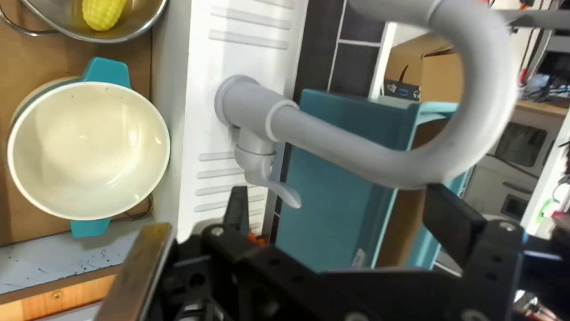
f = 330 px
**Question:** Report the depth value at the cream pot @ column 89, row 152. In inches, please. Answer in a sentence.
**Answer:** Looking through the camera, the cream pot @ column 89, row 152 is about 12.5in away.

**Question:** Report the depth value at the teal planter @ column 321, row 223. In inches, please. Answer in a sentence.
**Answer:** Looking through the camera, the teal planter @ column 321, row 223 is about 11.4in away.

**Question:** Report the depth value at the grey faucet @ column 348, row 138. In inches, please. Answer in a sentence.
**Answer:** Looking through the camera, the grey faucet @ column 348, row 138 is about 8.0in away.

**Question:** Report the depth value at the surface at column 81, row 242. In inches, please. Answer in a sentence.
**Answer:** Looking through the camera, the surface at column 81, row 242 is about 13.3in away.

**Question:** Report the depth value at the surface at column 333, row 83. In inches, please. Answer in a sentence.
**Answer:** Looking through the camera, the surface at column 333, row 83 is about 11.9in away.

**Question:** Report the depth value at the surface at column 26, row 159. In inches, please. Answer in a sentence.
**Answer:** Looking through the camera, the surface at column 26, row 159 is about 10.3in away.

